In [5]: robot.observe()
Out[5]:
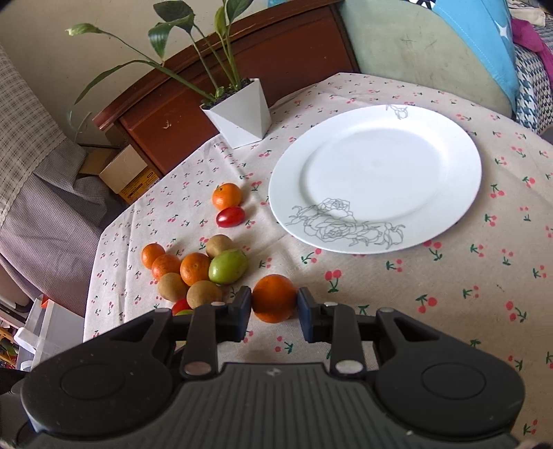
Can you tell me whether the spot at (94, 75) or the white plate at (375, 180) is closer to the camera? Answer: The white plate at (375, 180).
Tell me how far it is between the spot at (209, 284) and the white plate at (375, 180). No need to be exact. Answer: Roughly 17 centimeters.
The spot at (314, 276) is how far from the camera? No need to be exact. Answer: Roughly 19 centimeters.
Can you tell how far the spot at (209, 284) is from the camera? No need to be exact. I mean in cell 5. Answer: Roughly 20 centimeters.
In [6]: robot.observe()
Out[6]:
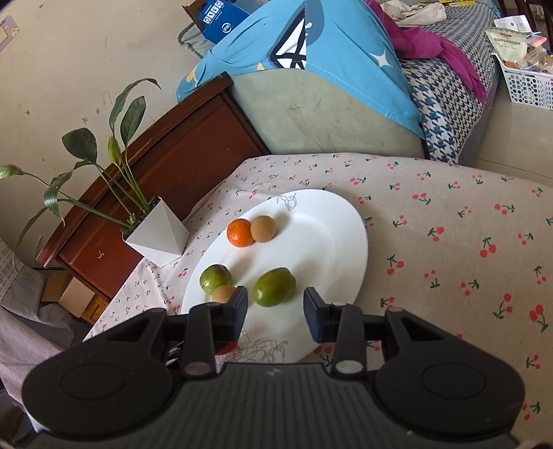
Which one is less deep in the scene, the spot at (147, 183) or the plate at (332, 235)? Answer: The plate at (332, 235).
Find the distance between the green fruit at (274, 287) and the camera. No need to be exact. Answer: Roughly 20 centimeters.
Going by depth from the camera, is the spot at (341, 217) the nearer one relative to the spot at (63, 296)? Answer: Yes.
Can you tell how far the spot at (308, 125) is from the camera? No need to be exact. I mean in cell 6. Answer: Roughly 39 centimeters.
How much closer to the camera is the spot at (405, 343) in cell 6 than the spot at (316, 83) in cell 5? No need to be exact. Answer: 37 centimeters.
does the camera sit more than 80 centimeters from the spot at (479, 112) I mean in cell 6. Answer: No.
